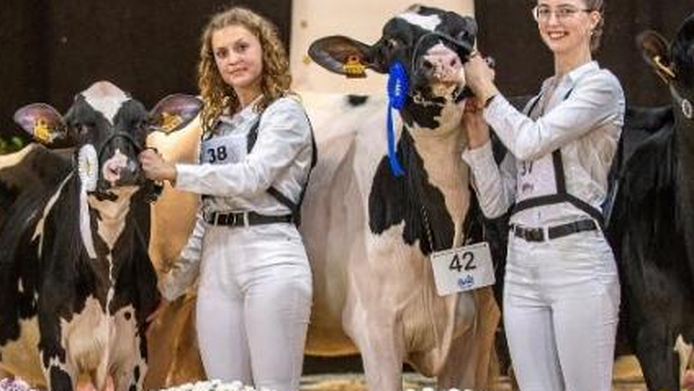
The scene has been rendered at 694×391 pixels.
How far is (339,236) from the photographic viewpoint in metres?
4.64

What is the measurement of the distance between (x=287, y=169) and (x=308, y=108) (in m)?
1.06

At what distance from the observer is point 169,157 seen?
18.9 ft

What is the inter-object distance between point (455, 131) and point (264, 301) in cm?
71

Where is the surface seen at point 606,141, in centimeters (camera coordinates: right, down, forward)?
(69, -14, 405)

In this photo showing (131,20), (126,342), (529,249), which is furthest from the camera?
(131,20)

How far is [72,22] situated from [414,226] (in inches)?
152

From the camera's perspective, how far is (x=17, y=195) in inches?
228

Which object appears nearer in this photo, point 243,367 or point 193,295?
point 243,367

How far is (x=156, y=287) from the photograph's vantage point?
16.0 feet

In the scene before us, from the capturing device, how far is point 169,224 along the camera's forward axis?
5.64m

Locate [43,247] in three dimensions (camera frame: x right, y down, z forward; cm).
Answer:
(-97, 17, 489)

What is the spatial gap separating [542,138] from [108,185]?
1.21 m

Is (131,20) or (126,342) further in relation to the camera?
(131,20)

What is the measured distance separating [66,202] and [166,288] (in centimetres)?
57

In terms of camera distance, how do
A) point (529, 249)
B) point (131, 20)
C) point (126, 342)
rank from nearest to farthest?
point (529, 249) < point (126, 342) < point (131, 20)

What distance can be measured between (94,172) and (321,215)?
2.57 feet

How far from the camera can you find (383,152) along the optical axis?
4588 mm

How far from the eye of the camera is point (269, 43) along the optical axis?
14.2 ft

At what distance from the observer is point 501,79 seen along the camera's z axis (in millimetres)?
7886

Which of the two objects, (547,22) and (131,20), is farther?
(131,20)

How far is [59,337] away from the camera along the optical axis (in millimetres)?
4681

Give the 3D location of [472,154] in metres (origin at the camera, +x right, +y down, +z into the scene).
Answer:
(0.34, -0.11, 4.16)
